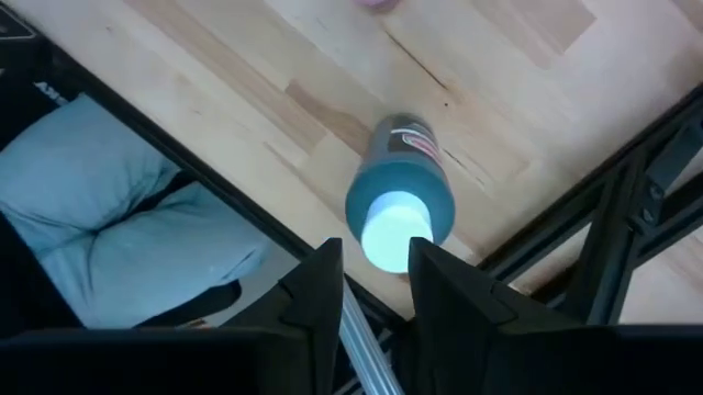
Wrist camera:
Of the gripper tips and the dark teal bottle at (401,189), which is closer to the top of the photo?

the dark teal bottle at (401,189)

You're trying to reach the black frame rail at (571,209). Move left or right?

right

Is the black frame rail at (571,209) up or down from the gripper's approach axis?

down

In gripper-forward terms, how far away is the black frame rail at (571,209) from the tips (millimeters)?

149

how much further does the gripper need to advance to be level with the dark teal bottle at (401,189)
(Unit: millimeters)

44

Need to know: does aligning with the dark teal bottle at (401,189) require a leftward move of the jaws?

nope

